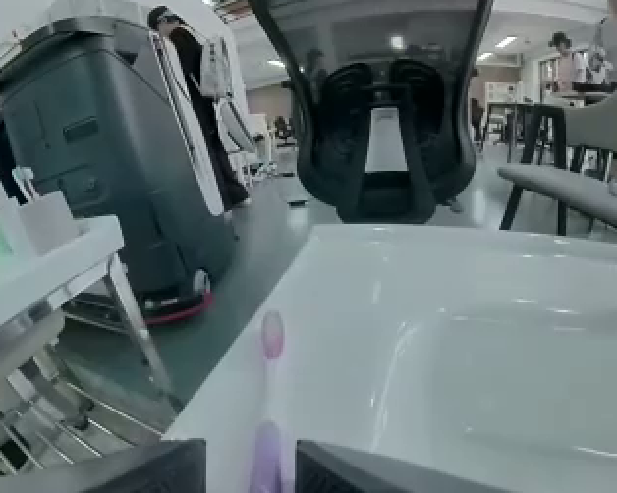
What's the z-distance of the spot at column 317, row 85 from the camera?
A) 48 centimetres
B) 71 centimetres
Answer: B
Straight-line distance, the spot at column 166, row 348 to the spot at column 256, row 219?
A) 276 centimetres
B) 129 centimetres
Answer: B
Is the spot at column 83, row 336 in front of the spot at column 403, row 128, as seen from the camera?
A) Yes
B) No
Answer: B
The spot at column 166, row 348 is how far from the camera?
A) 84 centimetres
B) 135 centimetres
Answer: A
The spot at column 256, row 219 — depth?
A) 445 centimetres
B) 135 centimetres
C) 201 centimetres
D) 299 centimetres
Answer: C
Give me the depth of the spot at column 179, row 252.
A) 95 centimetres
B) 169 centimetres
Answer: A
